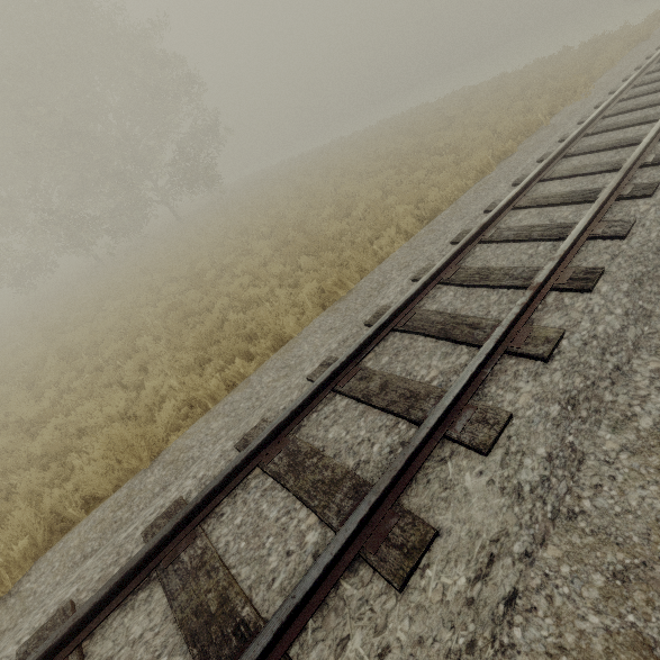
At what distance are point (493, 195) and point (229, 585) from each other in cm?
804

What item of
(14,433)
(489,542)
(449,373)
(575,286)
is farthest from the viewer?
(14,433)

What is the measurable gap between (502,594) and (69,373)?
10643 millimetres

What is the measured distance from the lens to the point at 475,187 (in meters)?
8.88

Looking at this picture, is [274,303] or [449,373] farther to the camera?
[274,303]

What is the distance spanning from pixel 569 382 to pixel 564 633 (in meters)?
1.93

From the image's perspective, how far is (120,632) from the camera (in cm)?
294

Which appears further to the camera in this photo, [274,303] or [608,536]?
[274,303]

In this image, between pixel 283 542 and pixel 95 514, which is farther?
pixel 95 514

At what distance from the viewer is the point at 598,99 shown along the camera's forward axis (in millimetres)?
10315

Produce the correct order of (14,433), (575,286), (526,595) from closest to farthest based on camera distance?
(526,595) < (575,286) < (14,433)

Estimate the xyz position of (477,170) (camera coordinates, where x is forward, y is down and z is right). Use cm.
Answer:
(968, -425, 395)

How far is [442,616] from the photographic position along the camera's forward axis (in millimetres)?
2205

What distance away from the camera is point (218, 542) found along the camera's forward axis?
3285 mm

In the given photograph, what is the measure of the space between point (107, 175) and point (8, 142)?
6.30 metres

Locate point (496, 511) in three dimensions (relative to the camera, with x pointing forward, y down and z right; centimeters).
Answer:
(257, 133, 122)

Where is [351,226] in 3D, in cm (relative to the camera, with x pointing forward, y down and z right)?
(1083, -307, 66)

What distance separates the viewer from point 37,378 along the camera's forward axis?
34.3ft

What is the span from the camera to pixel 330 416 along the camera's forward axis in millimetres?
4058

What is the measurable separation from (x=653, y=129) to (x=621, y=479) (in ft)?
23.2

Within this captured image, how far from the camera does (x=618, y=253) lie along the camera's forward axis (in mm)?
4364

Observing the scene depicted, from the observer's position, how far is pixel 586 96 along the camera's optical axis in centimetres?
1147

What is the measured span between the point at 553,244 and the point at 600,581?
4.34m
